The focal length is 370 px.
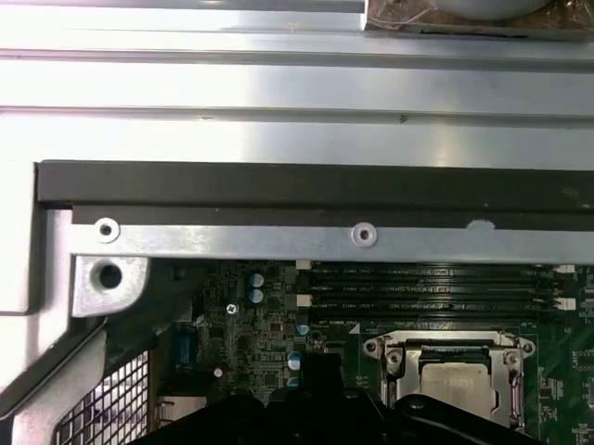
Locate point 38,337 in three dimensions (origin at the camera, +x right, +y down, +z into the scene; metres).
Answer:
(-0.051, 0.022, 0.072)

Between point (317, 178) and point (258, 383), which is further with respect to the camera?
point (258, 383)

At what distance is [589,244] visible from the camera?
0.072 metres

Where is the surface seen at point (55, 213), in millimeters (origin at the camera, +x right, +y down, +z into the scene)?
(-47, -3, 72)

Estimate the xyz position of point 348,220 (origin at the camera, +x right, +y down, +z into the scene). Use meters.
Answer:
(0.010, -0.001, 0.071)

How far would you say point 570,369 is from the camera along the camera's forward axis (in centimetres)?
21.7

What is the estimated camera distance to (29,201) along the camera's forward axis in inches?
2.77

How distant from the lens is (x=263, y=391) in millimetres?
214

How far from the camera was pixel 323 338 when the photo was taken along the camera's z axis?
216mm

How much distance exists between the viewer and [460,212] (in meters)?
0.072

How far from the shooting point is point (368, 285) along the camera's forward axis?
0.712ft

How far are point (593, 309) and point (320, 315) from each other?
0.165 metres

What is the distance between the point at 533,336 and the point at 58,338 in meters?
0.243

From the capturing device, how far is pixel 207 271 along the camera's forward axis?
0.217m

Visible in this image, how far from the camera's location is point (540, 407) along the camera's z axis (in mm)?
216

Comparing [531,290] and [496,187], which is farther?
[531,290]

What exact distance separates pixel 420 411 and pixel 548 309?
153 mm

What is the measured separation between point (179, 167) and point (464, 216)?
0.184 ft

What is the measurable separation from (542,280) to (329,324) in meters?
0.126

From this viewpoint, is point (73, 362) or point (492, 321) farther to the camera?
point (492, 321)

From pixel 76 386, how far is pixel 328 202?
72 mm
